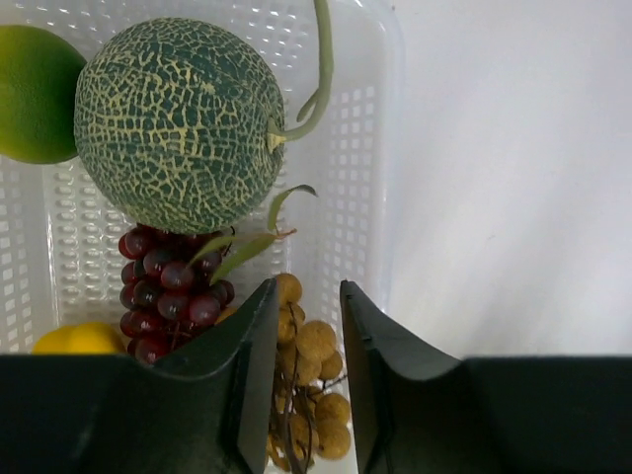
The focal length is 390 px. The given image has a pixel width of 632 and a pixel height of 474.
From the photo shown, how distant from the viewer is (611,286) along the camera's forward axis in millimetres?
452

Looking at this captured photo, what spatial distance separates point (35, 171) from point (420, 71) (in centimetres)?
31.2

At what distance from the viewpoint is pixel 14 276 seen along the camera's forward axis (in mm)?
252

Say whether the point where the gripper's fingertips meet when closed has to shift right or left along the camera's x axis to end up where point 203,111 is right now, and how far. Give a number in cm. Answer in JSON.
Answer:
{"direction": "left", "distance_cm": 5.1}

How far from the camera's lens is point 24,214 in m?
0.256

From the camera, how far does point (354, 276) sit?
0.264 meters

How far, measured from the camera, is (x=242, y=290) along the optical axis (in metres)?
0.321

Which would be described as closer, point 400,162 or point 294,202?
point 294,202

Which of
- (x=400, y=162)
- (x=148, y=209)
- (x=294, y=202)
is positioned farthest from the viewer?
(x=400, y=162)

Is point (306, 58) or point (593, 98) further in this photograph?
point (593, 98)

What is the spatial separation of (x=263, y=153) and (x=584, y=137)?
37.0cm

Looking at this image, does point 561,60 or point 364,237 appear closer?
point 364,237

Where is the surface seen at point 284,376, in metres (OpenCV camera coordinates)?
(-0.020, 0.081, 0.230)

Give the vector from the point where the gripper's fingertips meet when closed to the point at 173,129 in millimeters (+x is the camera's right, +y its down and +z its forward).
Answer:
(-64, -70, 25)

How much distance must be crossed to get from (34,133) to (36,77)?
0.095ft

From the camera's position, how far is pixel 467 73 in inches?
13.78

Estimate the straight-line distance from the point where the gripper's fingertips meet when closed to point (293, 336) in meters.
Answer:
0.101

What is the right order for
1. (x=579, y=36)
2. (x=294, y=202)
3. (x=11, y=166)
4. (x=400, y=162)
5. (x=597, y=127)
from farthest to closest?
(x=597, y=127) > (x=579, y=36) > (x=400, y=162) > (x=294, y=202) > (x=11, y=166)

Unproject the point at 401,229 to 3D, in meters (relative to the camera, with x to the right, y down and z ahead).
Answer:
(0.079, -0.010, 0.361)

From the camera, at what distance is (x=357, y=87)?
245 mm

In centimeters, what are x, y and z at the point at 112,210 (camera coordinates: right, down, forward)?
(-15.3, -2.2, 28.5)

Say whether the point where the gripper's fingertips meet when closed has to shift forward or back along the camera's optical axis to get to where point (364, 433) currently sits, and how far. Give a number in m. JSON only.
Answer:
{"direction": "back", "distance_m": 0.064}

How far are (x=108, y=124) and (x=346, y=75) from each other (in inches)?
5.71

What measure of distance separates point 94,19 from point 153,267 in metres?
0.148

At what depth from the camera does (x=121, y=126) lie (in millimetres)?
174

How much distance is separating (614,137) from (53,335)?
0.549 m

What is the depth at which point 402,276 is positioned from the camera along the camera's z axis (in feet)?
1.215
